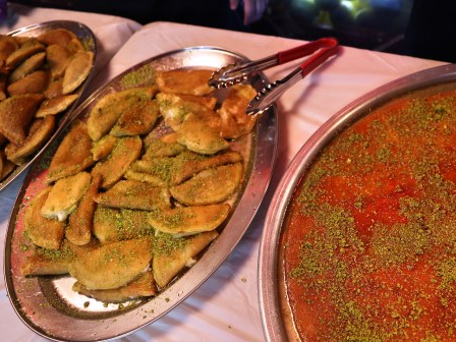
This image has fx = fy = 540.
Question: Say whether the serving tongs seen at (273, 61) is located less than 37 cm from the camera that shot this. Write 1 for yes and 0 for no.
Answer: 0

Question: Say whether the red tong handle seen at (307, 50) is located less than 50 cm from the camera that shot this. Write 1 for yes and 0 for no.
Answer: 0

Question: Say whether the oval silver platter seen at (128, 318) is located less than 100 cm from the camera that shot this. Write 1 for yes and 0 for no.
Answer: 1

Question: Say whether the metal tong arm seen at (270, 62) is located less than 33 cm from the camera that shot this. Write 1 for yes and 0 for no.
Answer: 0

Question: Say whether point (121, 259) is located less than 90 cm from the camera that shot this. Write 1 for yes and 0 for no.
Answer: 1

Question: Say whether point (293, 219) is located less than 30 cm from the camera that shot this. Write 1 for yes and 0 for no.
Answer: 0

